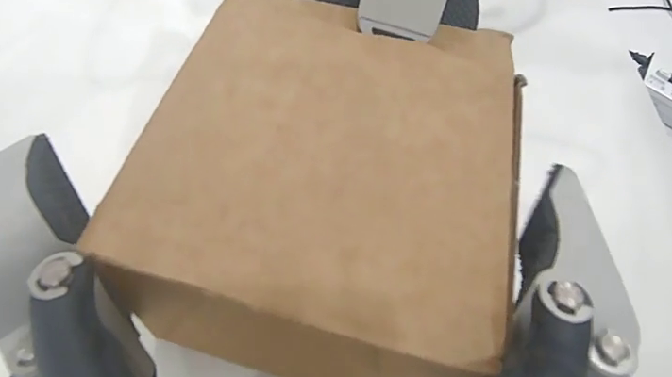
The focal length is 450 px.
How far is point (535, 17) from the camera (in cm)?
27.0
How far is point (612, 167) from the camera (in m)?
0.214
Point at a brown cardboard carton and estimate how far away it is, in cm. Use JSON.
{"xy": [327, 196], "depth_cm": 9.2}
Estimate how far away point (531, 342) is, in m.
0.075
